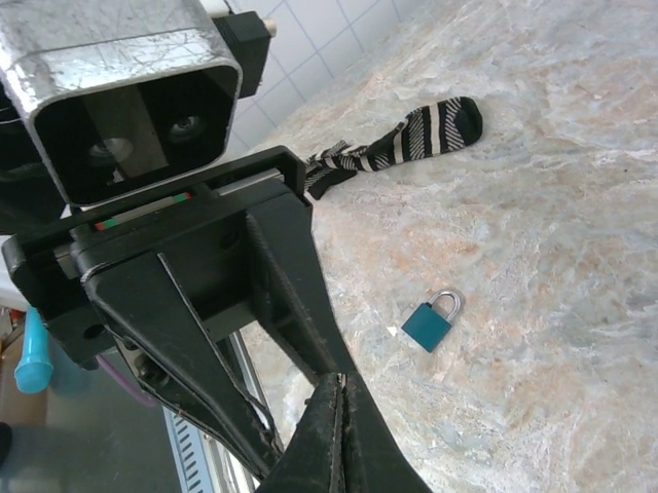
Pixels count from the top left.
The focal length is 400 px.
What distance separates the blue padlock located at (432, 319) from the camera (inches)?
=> 15.4 in
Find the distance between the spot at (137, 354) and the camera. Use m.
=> 0.135 m
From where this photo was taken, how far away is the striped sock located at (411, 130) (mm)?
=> 521 mm
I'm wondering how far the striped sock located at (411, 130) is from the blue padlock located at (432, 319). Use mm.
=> 257 mm
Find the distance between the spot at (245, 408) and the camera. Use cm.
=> 10.8 cm
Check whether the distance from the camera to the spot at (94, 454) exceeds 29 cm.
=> yes
